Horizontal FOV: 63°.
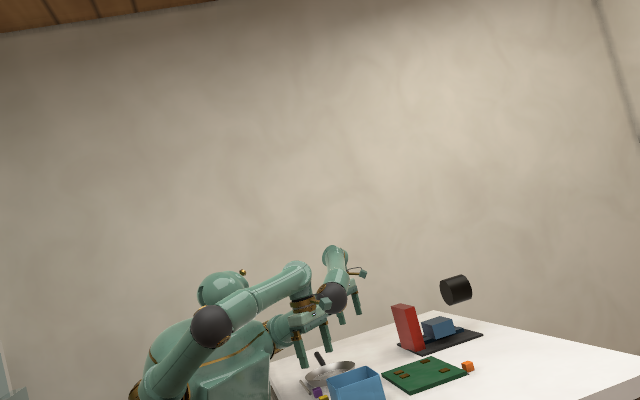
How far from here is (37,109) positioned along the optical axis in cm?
269.2

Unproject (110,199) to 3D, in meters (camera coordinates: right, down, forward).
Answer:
(-1.095, -0.003, 2.717)

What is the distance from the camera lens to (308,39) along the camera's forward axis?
9.993 feet

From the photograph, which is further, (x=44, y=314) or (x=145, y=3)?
(x=145, y=3)

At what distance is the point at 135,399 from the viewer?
126.4cm

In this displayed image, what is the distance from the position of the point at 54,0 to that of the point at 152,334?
1727mm

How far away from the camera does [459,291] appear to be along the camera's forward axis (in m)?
1.890

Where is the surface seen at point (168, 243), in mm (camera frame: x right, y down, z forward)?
(-803, 230, 2753)

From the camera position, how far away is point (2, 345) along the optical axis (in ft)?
8.325

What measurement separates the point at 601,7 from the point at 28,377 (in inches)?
159.88

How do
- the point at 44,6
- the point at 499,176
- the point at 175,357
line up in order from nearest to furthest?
the point at 175,357, the point at 44,6, the point at 499,176

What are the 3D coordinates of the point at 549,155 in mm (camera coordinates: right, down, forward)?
(1456, -282, 3297)

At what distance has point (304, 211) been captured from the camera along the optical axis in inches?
115.19

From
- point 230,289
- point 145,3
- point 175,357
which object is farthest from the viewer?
point 145,3

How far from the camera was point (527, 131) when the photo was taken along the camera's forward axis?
3.283 meters

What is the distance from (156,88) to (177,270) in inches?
39.10

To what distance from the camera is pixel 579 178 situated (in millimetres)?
3324

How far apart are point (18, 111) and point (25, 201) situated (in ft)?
1.536

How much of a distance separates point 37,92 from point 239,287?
6.300ft

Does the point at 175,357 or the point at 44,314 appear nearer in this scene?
the point at 175,357

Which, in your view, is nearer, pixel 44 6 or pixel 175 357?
pixel 175 357

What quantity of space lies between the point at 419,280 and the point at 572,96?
1.602m

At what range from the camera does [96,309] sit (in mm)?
2644
